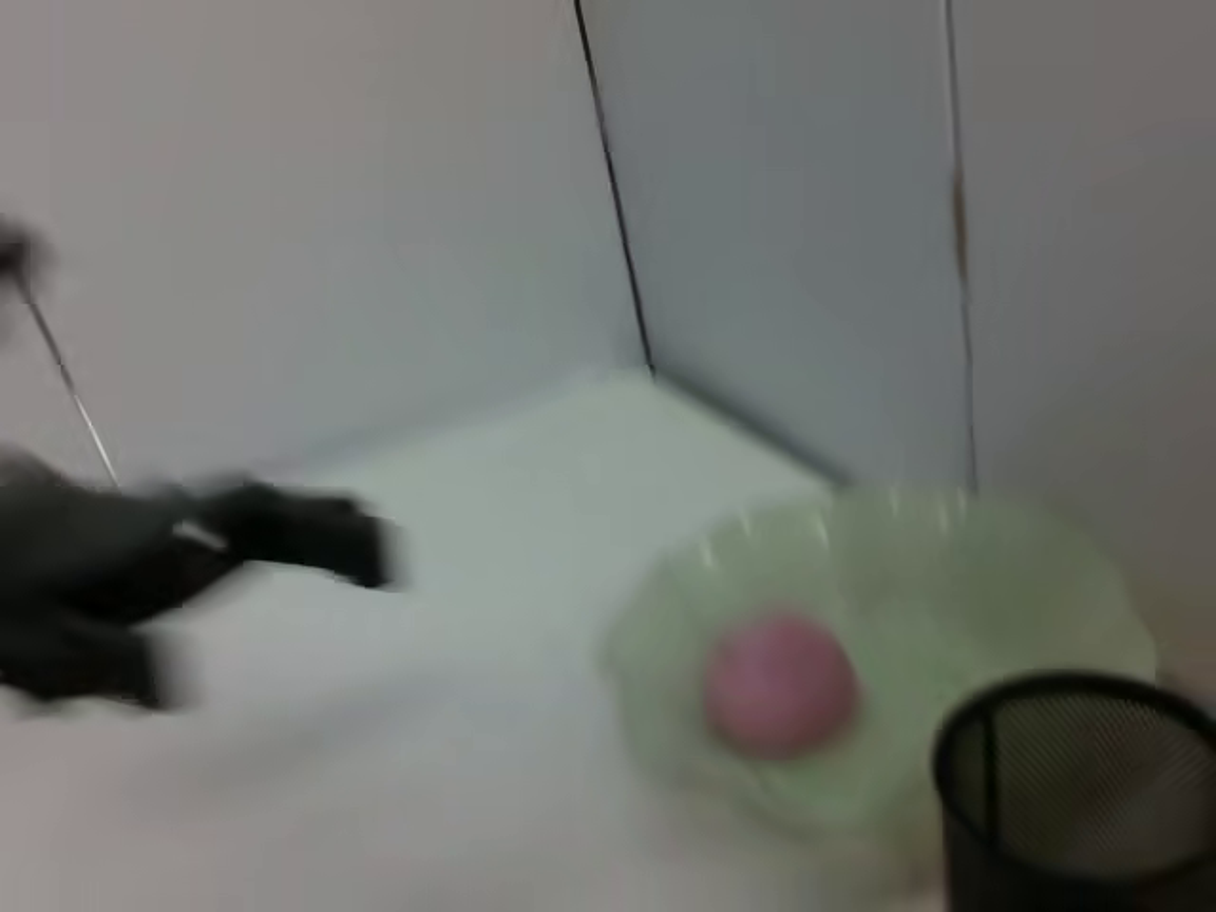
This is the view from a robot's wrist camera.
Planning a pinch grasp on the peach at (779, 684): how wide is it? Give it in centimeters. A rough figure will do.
6

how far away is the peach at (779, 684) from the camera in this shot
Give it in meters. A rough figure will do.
0.47

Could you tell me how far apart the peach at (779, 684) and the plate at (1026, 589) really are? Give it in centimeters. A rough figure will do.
12

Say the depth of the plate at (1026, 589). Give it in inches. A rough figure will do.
20

